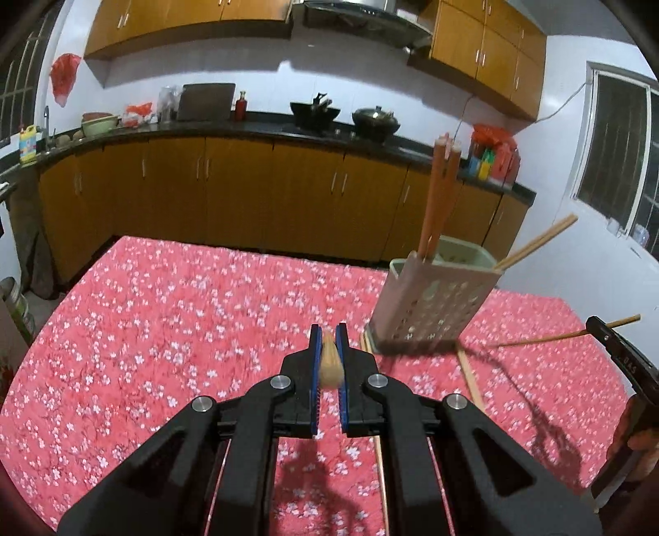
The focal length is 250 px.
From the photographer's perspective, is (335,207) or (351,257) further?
(351,257)

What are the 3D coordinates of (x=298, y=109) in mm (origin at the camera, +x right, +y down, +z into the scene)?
(-176, -929, 1280)

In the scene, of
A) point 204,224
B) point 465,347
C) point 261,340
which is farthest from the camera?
point 204,224

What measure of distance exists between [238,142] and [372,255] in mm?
1049

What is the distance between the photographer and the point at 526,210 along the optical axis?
154.7 cm

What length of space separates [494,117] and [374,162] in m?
1.502

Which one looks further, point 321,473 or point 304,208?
point 304,208

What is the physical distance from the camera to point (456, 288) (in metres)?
0.252

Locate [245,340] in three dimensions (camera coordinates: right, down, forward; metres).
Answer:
(-0.097, 0.085, 0.279)

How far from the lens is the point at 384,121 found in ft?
4.380

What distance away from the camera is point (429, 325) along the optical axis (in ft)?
0.935

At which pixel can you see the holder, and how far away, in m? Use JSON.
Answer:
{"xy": [433, 305], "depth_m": 0.264}

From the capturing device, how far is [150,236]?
1.341 metres

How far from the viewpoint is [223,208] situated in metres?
1.329

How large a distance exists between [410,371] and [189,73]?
7.061 ft

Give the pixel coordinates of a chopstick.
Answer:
[330, 363]

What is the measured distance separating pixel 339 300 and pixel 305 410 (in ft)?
1.019

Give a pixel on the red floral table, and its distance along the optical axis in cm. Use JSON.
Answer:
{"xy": [165, 330], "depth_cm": 25.5}

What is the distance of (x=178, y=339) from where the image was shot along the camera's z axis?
0.251 meters

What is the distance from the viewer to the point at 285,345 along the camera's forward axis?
287 millimetres
